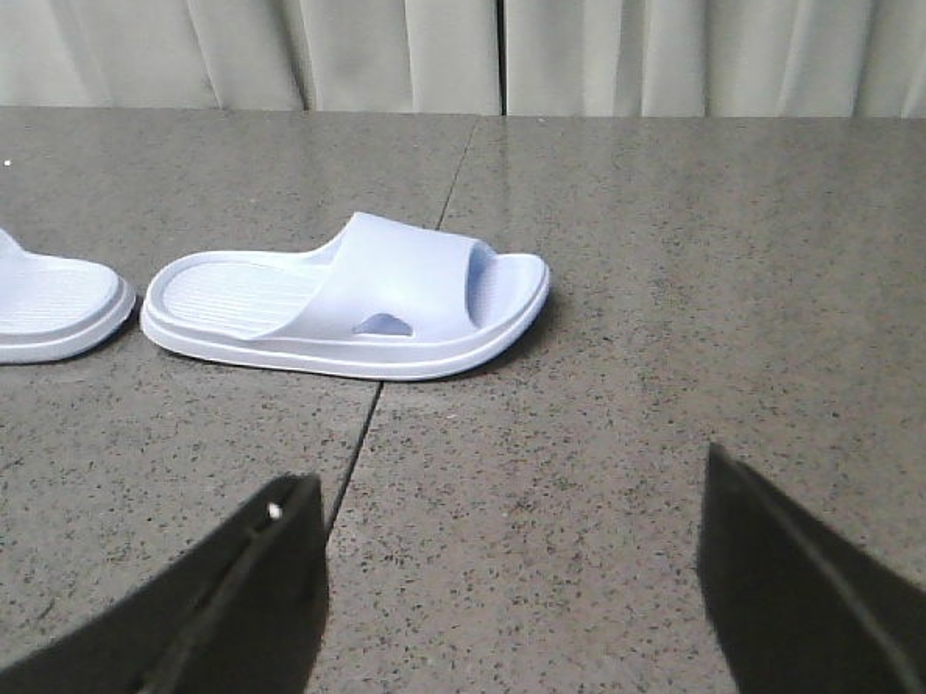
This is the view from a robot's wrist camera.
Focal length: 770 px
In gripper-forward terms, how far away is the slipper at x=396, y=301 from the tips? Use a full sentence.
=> Moving straight along its axis, the tool tip reaches the level of the slipper at x=396, y=301 after 29.4 centimeters.
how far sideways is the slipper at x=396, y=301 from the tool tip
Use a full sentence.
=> To line the gripper up with the slipper at x=396, y=301, it needs to move 5.8 centimeters to the left.
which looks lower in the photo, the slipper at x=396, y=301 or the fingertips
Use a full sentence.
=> In the photo, the fingertips appear lower than the slipper at x=396, y=301.
